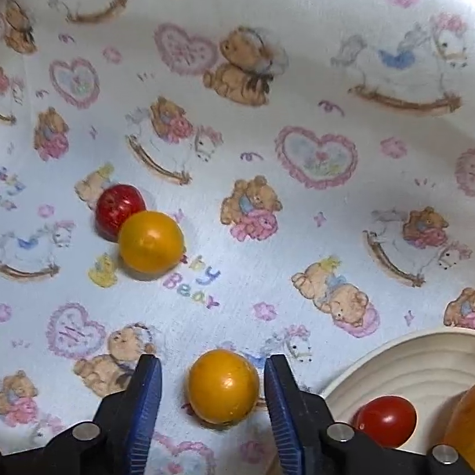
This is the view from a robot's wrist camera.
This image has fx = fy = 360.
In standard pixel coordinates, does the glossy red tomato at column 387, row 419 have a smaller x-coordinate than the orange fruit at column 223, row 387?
No
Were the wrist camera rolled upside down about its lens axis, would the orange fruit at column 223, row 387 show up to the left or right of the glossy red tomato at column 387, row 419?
Right
